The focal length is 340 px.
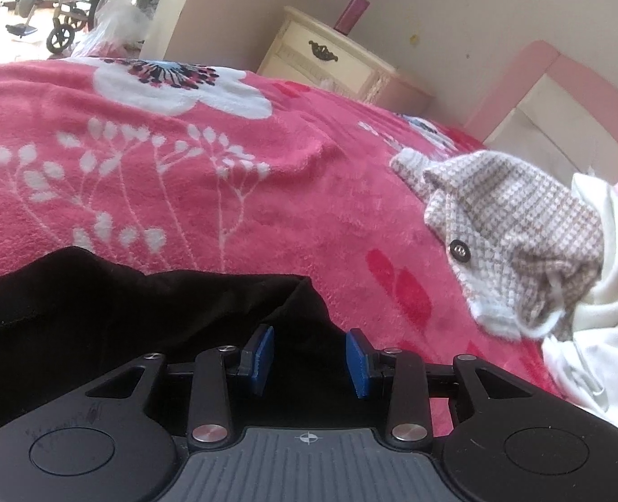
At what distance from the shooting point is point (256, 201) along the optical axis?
8.59 inches

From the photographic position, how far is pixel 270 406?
0.125 meters

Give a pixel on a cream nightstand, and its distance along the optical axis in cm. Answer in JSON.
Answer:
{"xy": [331, 54], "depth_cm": 95.6}

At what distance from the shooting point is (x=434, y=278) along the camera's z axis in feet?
0.915

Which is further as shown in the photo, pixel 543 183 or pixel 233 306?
pixel 543 183

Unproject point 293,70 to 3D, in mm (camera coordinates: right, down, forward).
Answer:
(-56, -631, 1063)

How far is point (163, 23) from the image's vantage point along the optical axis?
100.2 cm

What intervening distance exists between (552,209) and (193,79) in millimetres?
431

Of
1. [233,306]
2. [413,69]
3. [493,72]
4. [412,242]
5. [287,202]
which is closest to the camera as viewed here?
[233,306]

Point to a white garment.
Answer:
(615,342)

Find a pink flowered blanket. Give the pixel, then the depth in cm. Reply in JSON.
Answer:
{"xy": [218, 184], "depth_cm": 20.6}

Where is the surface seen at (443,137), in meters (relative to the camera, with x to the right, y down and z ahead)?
(0.314, -0.267, 0.713)

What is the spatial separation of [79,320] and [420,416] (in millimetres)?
119

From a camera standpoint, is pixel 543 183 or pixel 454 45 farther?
pixel 454 45

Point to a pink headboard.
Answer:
(579, 82)

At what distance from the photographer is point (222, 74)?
0.332 meters

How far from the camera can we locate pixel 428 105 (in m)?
1.118

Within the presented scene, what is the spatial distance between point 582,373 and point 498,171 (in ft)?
0.857

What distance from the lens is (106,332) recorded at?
0.108 metres

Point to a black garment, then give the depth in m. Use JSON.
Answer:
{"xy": [83, 311], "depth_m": 0.107}

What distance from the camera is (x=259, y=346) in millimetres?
112

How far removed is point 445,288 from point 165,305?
0.761 feet

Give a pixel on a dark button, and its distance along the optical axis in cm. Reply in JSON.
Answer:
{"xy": [460, 251], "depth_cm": 31.5}
